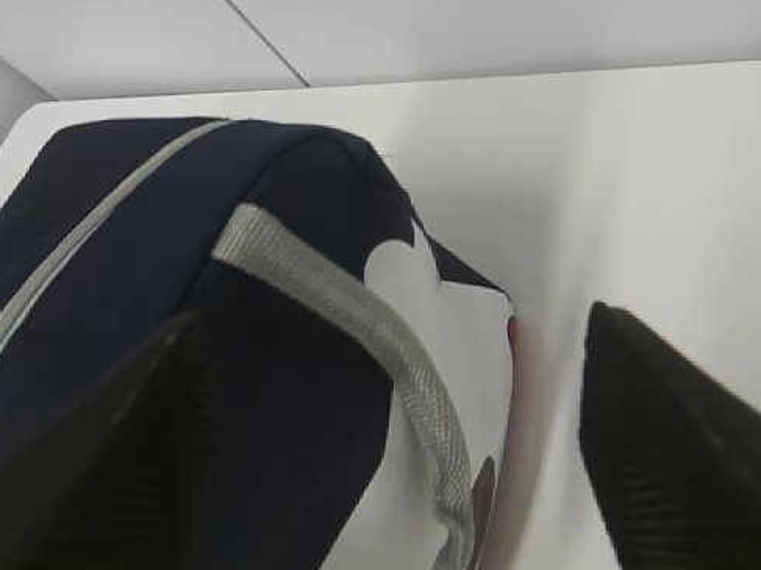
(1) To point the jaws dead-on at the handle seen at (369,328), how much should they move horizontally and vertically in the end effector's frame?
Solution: 0.6 centimetres left, 5.6 centimetres down.
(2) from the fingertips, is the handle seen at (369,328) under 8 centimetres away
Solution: No.
